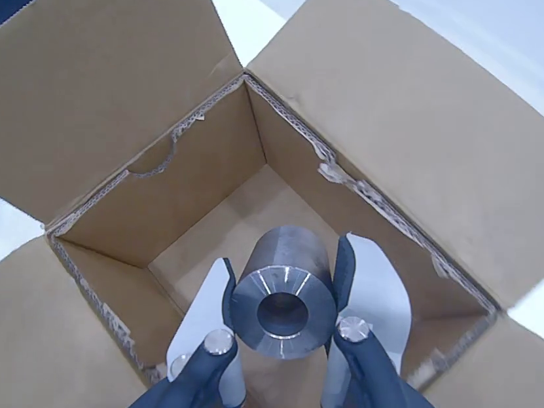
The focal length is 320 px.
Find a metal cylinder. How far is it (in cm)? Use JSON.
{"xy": [283, 310], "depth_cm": 11.4}
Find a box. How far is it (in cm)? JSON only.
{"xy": [111, 111], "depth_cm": 25.8}
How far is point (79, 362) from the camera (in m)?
0.23
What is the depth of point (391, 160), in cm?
25.1
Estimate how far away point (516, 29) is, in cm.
125.4
